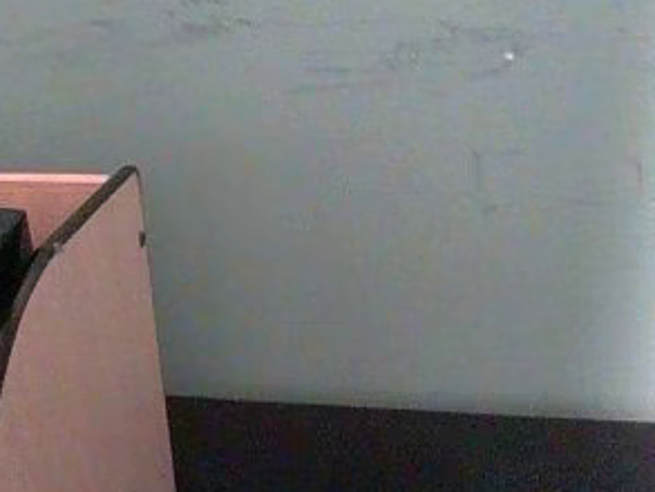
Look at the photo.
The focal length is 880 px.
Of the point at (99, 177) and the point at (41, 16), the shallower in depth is the point at (99, 177).
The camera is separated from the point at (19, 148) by 38.9 cm.
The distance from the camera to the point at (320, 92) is 36.6 cm.
